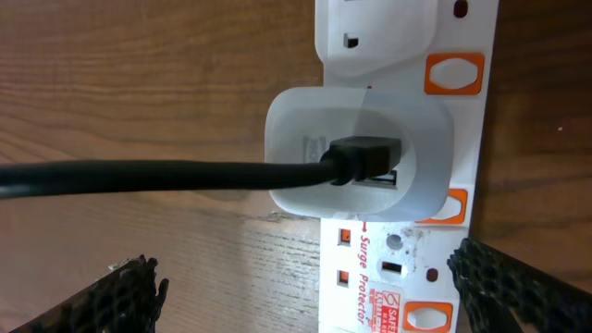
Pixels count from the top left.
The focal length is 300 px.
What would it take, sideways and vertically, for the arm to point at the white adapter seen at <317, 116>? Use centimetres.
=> 0.8 centimeters right, 4.4 centimeters up.
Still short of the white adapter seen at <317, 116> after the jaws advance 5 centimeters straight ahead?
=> No.
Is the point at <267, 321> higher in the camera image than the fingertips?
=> No.
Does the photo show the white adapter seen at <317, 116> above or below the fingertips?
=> Above.
